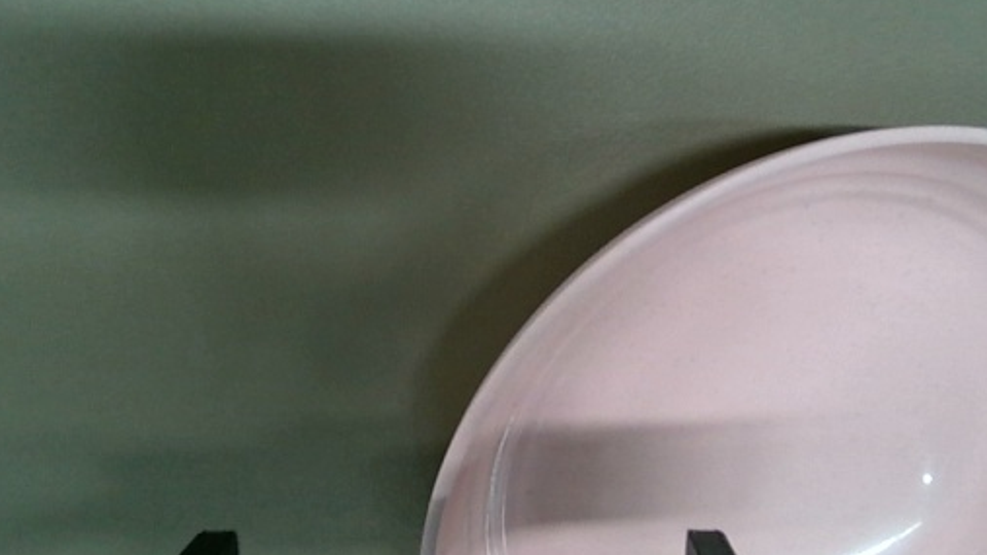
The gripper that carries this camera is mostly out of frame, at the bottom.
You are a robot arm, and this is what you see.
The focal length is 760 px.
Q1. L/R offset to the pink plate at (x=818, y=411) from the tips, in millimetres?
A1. right 87 millimetres

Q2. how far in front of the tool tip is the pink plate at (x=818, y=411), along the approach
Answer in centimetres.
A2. 2.6 centimetres

